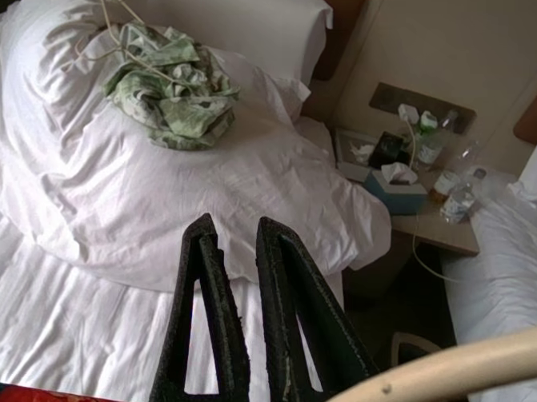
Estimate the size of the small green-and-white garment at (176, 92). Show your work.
True size ≈ 28.9 cm
Edge pixels: (119, 35), (220, 136)
Size in pixels = √((220 - 119)² + (136 - 35)²) = 143 px
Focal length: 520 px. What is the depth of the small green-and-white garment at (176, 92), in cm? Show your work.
Depth = focal length · true size / size in pixels = 520 · 28.9 / 143 = 105.1 cm
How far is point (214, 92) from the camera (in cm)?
102.5
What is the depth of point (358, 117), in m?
1.790
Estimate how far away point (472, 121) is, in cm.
173.7
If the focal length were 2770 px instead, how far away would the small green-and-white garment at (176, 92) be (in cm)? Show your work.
Depth = focal length · true size / size in pixels = 2770 · 28.9 / 143 = 559.8 cm
